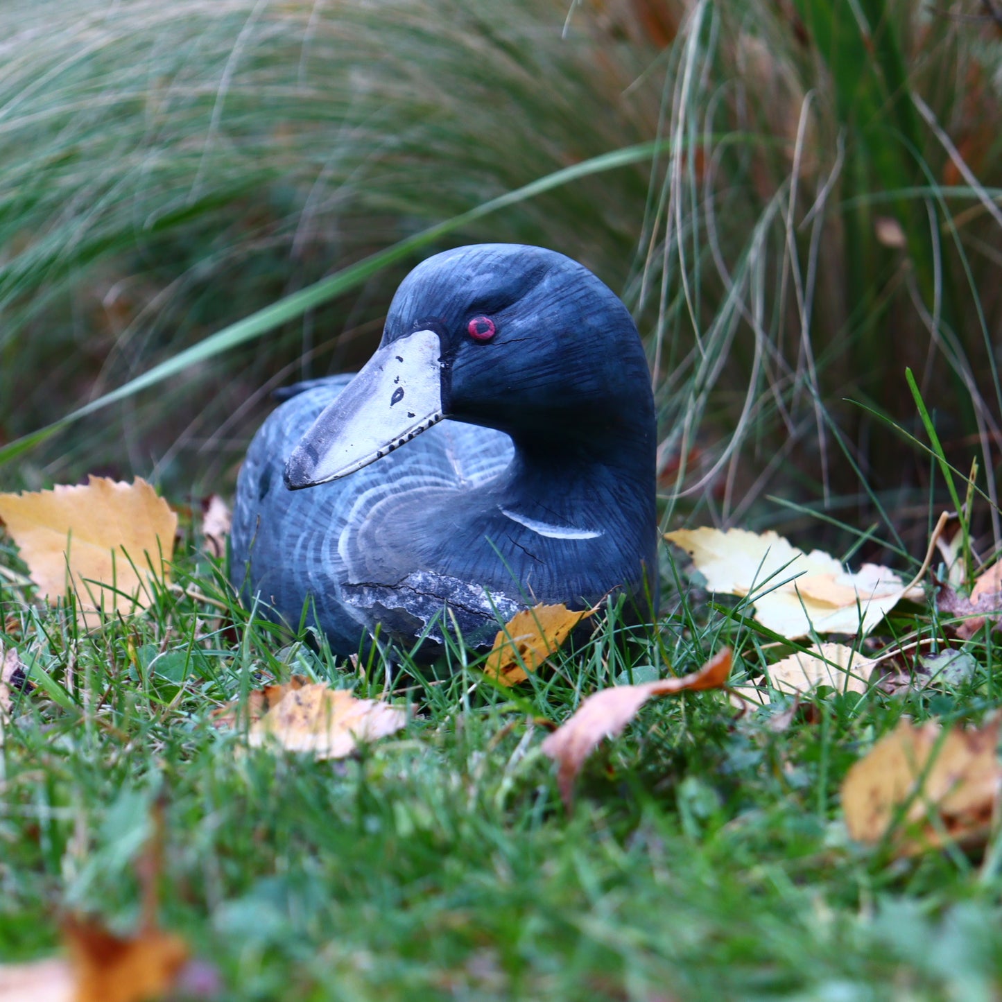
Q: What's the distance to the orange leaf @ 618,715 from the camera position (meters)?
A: 0.504 m, roughly.
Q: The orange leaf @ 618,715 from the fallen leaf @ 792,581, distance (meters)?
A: ~0.182 m
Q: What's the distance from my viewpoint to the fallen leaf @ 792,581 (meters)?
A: The depth is 0.667 m.
